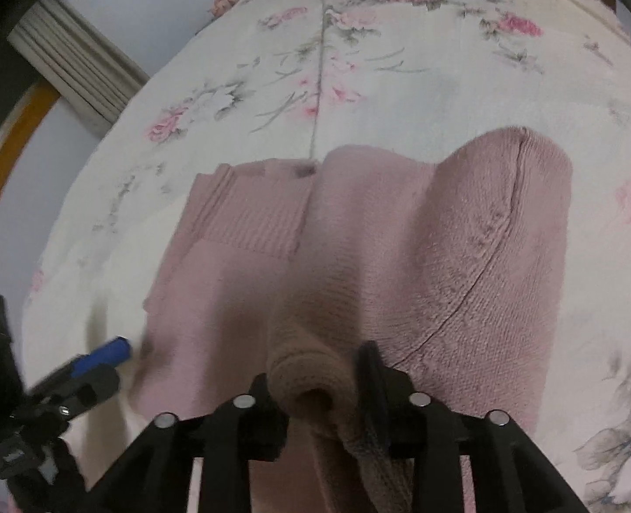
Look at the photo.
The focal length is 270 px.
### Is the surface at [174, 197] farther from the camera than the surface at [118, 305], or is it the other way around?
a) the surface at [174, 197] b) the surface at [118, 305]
a) the surface at [174, 197]

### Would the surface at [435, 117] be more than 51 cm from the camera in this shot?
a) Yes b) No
b) No

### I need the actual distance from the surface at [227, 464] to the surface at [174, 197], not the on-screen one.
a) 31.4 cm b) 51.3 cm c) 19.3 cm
a) 31.4 cm

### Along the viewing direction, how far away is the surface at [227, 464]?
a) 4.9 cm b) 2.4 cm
a) 4.9 cm

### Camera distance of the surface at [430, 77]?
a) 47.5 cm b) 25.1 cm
b) 25.1 cm

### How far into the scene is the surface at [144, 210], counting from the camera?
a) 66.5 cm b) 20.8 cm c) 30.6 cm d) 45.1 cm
c) 30.6 cm

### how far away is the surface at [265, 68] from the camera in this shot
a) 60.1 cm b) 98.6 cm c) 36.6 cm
c) 36.6 cm

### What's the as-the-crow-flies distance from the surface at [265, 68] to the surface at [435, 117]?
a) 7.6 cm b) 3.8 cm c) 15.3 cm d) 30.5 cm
d) 30.5 cm

